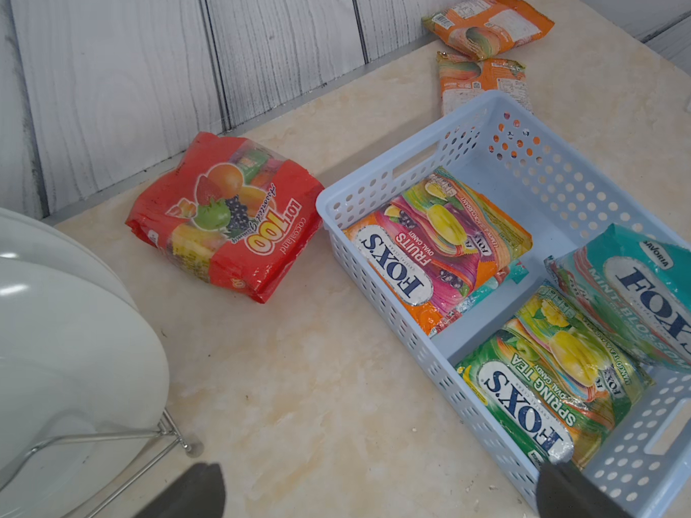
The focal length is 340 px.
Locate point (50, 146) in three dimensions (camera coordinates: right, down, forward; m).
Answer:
(-0.299, -0.106, 0.376)

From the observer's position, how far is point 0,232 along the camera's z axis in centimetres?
19.2

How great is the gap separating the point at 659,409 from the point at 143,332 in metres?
0.405

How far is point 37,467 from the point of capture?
20.6 centimetres

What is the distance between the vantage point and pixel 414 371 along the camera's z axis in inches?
12.62

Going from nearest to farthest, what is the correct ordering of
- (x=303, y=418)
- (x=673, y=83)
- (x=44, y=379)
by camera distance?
(x=44, y=379) → (x=303, y=418) → (x=673, y=83)

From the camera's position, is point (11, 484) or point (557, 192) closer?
point (11, 484)

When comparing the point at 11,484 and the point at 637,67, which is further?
the point at 637,67

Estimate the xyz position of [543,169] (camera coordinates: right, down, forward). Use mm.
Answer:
(217, -90, 361)

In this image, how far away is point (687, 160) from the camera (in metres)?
0.440

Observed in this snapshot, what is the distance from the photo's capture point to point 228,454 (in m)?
0.292

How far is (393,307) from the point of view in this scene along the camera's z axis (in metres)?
0.287

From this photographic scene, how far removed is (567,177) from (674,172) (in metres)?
0.226

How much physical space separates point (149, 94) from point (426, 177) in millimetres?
315

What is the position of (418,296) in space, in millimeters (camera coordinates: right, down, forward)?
(66, 32, 299)

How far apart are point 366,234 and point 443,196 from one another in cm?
9.3

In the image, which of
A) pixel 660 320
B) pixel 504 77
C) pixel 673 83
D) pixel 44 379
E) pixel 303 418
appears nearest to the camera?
pixel 44 379

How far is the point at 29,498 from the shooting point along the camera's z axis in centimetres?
21.3

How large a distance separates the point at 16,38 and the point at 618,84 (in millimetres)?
726

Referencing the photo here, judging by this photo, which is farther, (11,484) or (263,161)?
(263,161)

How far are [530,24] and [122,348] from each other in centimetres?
64.2

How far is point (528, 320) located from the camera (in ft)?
1.032

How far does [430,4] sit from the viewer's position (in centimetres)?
53.3
